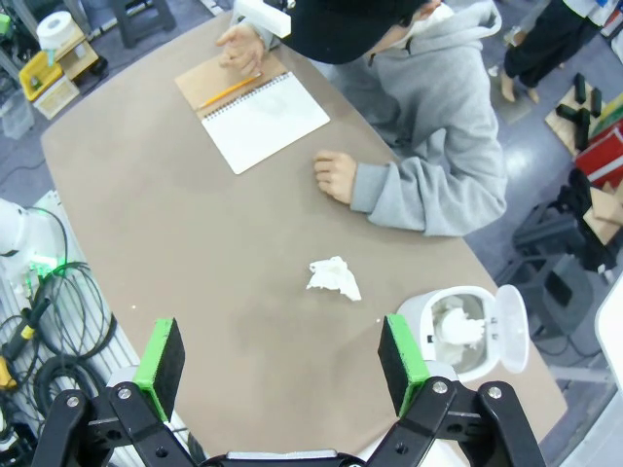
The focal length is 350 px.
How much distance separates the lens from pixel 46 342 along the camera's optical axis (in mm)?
652

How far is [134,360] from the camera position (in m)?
0.674

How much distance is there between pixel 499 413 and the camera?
3.06 inches

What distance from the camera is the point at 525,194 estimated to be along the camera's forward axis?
1658mm

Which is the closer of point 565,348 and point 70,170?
point 70,170

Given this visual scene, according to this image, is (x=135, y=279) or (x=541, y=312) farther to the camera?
(x=541, y=312)

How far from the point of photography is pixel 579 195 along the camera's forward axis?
3.770 feet

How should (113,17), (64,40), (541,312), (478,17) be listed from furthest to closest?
(113,17), (64,40), (541,312), (478,17)

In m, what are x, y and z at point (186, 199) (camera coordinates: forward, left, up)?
(0.611, 0.227, 0.076)

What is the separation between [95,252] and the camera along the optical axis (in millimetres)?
582

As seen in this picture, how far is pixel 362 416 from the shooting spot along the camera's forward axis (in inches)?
21.43

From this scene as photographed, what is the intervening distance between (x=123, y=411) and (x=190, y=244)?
1.772ft

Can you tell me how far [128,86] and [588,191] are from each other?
5.325ft

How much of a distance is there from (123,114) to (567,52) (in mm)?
1944

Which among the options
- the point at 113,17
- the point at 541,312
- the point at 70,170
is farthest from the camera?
the point at 113,17

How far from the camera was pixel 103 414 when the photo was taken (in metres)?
0.081

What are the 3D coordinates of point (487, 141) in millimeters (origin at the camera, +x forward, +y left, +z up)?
(551, -306, 176)

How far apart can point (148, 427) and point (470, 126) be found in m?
0.617

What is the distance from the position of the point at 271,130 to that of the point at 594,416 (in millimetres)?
2246

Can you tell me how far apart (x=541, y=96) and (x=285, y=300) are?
2238mm

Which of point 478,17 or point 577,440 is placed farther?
point 577,440

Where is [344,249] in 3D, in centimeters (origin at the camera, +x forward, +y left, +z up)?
(60.4, -5.5, -1.3)

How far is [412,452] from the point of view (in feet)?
0.230
